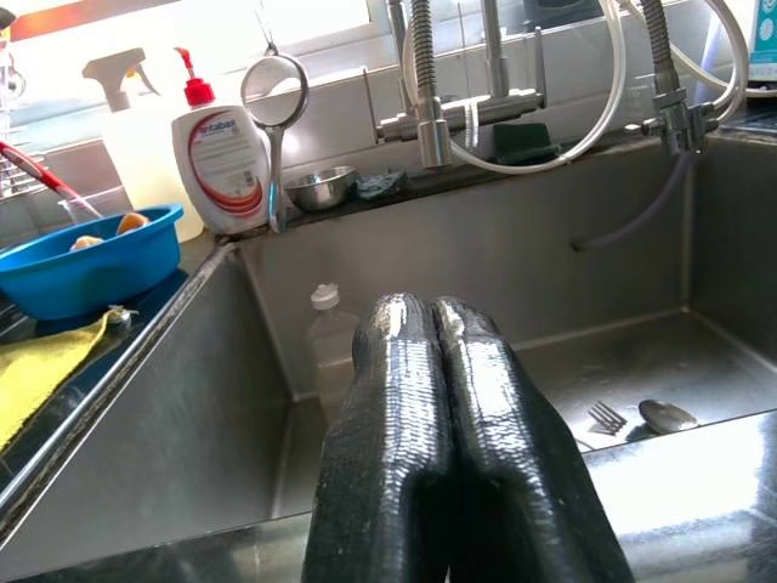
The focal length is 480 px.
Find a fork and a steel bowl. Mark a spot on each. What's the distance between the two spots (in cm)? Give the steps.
Fork: at (605, 415), depth ≈ 49.4 cm
Steel bowl: at (319, 191), depth ≈ 53.2 cm
Gap in the image plane ≈ 38.3 cm
Depth gap = 53.2 - 49.4 = 3.8 cm
Total distance = √(gap in the image plane² + depth gap²) = √(38.3² + 3.8²) = 38.5 cm
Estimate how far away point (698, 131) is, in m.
0.42
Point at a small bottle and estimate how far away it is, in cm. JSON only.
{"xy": [330, 334], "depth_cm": 51.7}
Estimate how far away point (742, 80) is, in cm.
42.5
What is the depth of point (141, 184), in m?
0.54
